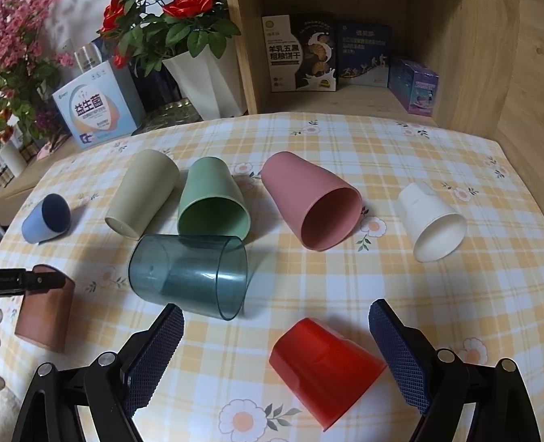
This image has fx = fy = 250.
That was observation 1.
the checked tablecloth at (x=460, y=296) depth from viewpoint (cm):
19.1
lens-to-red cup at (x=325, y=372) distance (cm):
12.5
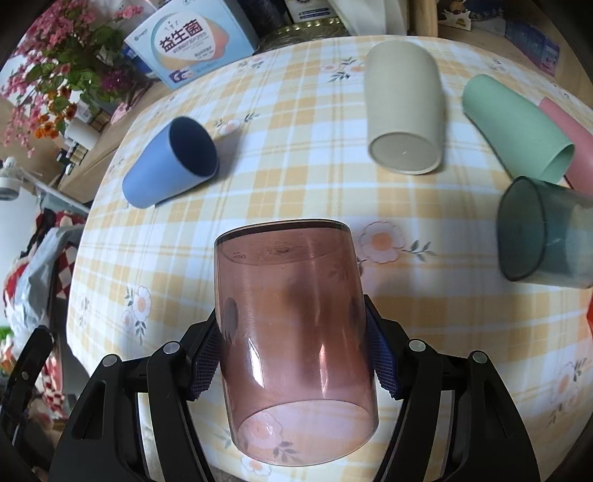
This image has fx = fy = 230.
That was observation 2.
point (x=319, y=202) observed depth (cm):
17.2
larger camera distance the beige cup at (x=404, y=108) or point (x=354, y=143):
point (x=354, y=143)
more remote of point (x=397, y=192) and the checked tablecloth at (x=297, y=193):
checked tablecloth at (x=297, y=193)
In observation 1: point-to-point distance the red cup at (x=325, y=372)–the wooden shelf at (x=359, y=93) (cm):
65.9
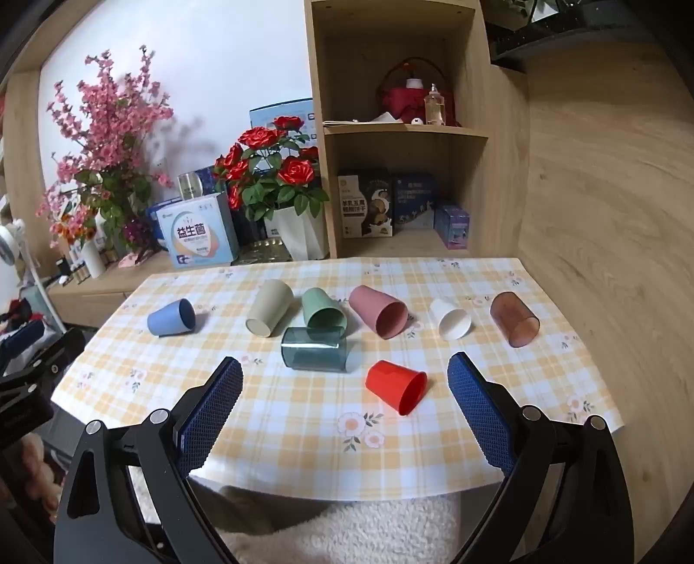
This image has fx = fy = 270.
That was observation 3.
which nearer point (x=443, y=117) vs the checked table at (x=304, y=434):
checked table at (x=304, y=434)
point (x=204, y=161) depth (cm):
94.0
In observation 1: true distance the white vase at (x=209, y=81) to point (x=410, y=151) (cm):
38.6
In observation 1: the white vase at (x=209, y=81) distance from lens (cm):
42.6
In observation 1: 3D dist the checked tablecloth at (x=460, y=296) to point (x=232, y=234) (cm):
24.9
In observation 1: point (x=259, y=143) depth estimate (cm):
39.7
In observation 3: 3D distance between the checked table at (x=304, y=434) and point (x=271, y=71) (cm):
111.2
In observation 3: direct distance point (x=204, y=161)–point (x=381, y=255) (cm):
84.4
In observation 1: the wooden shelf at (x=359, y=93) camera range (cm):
58.0
